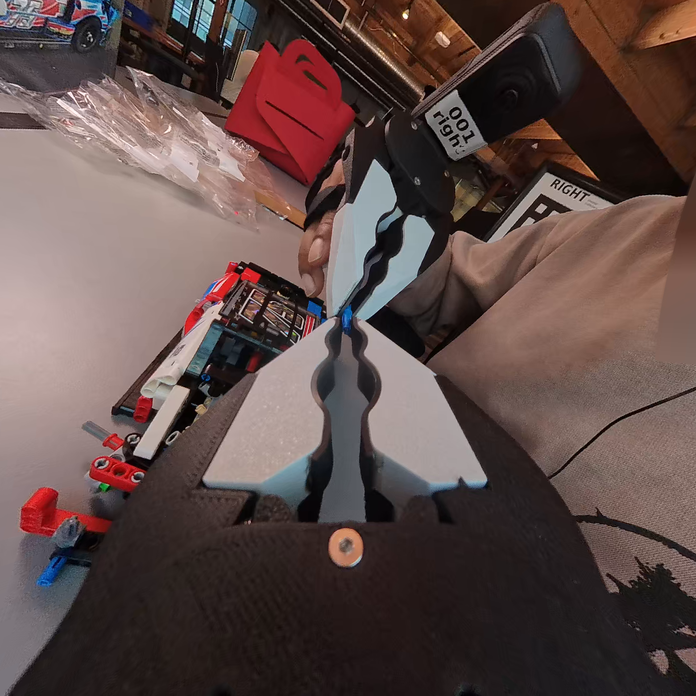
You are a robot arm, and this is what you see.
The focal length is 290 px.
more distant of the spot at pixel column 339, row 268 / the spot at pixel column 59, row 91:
the spot at pixel column 59, row 91
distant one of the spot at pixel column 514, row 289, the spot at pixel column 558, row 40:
the spot at pixel column 514, row 289
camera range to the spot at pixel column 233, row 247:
42.8cm
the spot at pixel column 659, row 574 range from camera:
17.4cm
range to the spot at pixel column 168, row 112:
46.5cm
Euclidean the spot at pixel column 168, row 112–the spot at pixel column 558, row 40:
55.4cm
